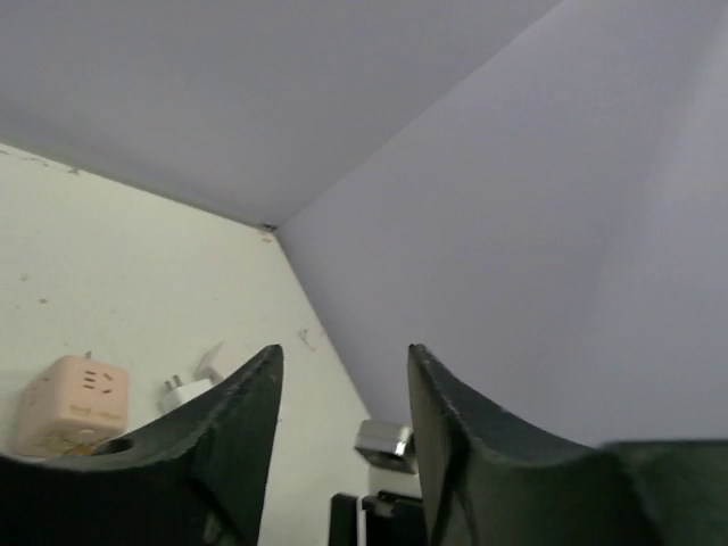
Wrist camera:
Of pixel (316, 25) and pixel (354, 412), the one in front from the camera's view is pixel (316, 25).
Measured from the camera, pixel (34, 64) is 0.46 m away.
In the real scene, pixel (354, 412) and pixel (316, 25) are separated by 0.62 m, point to point.
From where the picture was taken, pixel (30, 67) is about 0.46 m away.
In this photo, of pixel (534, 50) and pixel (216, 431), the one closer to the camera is pixel (216, 431).
